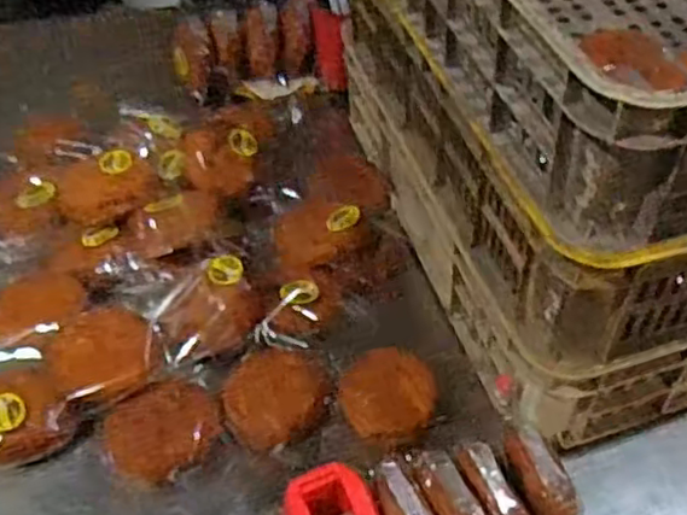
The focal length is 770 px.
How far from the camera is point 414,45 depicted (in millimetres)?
737

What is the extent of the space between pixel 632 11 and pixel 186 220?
51.8 cm

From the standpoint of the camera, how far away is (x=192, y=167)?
2.959 ft

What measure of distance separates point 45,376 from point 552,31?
53.8 cm

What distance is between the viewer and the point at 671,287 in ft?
1.928

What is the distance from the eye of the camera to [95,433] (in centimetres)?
72.2

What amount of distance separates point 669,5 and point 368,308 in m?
0.459

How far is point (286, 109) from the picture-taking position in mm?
1118

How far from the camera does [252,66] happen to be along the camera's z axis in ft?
3.621

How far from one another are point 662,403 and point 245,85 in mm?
702

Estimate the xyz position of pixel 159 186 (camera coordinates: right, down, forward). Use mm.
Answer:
(-190, -76, 865)

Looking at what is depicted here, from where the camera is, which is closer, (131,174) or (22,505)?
(22,505)

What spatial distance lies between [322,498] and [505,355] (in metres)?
0.208

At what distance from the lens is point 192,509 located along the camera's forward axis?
68.8 centimetres

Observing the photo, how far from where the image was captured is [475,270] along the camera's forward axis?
0.713m

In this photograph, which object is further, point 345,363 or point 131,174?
point 131,174

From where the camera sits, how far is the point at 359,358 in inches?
30.67

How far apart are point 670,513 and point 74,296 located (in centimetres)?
61.7

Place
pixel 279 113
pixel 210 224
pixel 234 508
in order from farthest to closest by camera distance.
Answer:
1. pixel 279 113
2. pixel 210 224
3. pixel 234 508

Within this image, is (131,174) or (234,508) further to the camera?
(131,174)

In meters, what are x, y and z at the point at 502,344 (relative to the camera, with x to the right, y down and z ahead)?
(0.144, 0.078, 0.684)

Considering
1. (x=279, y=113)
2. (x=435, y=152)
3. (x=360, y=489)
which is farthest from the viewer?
(x=279, y=113)

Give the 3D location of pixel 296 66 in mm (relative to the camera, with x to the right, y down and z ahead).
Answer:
(-61, -268, 1109)
